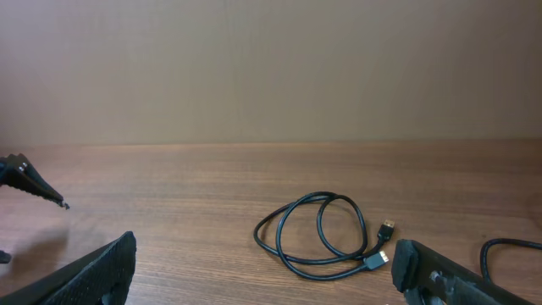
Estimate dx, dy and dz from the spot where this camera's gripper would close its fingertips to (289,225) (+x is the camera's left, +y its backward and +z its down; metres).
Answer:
(-0.029, -0.285, 0.067)

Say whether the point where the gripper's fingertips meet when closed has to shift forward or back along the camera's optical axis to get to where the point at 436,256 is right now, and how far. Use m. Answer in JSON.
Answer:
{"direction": "back", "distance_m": 0.017}

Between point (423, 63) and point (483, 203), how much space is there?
0.901 ft

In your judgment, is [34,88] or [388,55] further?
[34,88]

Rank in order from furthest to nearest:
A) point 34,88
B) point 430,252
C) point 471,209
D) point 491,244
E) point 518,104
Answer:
point 34,88, point 518,104, point 471,209, point 491,244, point 430,252

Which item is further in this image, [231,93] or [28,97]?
[28,97]

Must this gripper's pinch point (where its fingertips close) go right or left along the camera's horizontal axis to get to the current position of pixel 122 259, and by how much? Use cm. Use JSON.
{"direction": "left", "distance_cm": 4.6}

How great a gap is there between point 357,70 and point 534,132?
0.363 metres

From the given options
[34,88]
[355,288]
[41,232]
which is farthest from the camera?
[34,88]

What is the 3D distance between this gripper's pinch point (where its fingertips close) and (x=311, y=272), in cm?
24.0

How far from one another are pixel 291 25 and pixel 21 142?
86.2 centimetres

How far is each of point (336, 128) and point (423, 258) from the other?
54.3cm

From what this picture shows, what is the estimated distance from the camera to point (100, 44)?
0.626 meters

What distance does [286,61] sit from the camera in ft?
1.846

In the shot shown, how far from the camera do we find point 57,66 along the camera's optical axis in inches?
26.57

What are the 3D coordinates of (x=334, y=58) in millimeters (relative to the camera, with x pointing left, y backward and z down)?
(-130, -543, -184)

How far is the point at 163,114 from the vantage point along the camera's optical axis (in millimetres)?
677

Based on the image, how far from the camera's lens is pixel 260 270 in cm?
31.6

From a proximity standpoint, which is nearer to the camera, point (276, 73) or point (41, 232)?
point (41, 232)

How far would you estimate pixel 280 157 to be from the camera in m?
0.570

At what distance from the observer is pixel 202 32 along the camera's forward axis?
0.569 metres

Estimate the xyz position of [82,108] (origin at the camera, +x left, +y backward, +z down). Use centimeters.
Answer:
(48.8, -71.5, -11.5)

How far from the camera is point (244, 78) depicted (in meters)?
0.597

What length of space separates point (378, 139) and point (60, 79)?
788 millimetres

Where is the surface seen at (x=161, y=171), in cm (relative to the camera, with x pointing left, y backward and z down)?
(22.1, -56.6, 4.1)

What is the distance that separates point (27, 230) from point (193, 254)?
11.71 inches

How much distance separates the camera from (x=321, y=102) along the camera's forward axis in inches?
23.15
